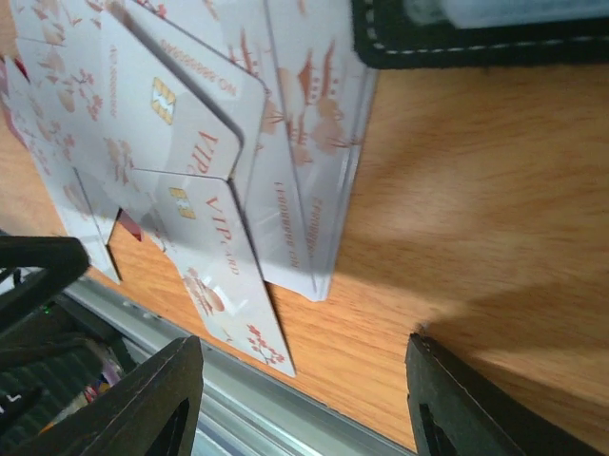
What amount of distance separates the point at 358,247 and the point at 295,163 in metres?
0.026

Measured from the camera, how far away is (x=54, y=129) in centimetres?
17.2

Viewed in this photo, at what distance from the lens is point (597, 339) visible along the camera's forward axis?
67 millimetres

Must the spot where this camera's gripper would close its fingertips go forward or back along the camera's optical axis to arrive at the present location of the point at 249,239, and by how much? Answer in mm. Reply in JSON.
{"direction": "forward", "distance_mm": 22}

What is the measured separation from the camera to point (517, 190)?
63mm

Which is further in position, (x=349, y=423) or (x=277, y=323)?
(x=349, y=423)

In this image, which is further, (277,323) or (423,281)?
(277,323)

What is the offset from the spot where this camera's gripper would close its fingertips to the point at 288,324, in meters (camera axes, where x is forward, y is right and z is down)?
(0.035, -0.005, 0.001)

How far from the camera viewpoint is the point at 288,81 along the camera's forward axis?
80mm

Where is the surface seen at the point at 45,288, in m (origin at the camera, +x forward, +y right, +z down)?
(0.155, -0.107, 0.026)

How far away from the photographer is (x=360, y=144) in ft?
0.254

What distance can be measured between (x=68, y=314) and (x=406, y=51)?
0.361 m

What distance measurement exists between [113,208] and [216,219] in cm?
7.9

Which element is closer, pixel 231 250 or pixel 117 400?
pixel 117 400

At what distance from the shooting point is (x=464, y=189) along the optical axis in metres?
0.069

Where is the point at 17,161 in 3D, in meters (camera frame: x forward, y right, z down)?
(0.244, -0.188, -0.042)

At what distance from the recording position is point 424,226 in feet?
0.255

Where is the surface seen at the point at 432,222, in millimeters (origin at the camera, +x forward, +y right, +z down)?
(76, 27, -1)

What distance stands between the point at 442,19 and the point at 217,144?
6.8cm

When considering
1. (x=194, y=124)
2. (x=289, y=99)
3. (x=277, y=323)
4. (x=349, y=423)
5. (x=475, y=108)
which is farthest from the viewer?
(x=349, y=423)

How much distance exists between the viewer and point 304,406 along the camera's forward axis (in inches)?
7.09

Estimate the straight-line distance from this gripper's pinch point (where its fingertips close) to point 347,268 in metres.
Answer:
0.025

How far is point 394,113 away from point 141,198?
0.114 metres

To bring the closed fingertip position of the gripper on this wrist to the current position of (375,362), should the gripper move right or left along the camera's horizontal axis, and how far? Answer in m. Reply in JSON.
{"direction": "right", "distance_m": 0.021}

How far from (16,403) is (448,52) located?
0.452ft

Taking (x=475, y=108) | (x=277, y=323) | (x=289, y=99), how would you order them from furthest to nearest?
(x=277, y=323) → (x=289, y=99) → (x=475, y=108)

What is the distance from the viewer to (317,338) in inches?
4.84
